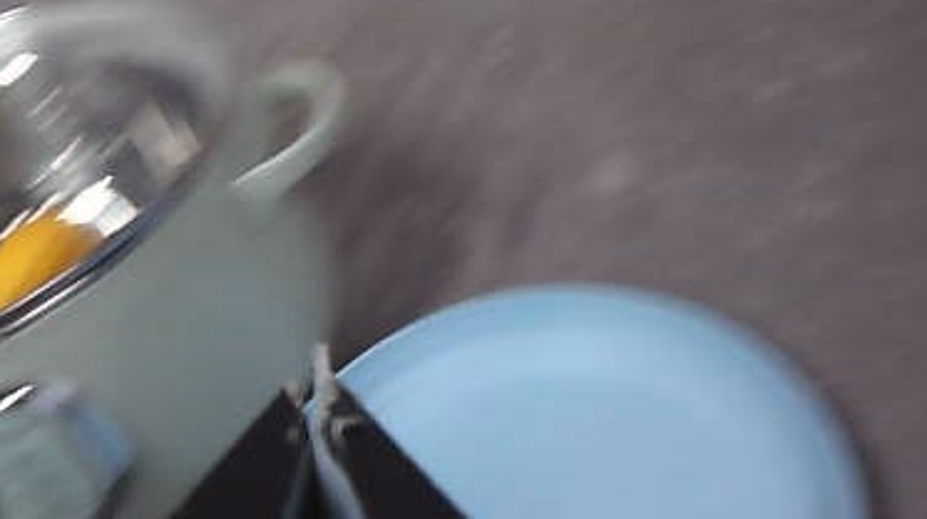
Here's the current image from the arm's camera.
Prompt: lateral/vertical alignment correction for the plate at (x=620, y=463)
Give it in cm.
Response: right by 10.8; down by 15.7

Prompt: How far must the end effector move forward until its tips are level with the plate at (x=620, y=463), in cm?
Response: 21.8

